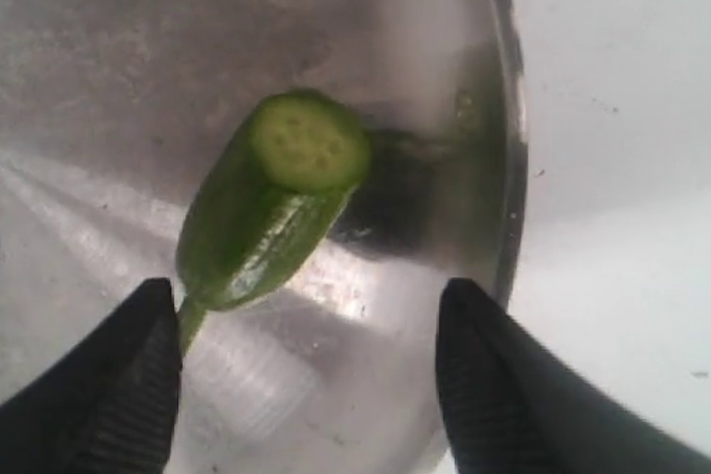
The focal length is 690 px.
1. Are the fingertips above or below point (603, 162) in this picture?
Below
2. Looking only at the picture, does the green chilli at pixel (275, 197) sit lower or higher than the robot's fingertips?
Higher
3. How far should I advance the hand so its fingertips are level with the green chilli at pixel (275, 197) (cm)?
Roughly 2.2 centimeters
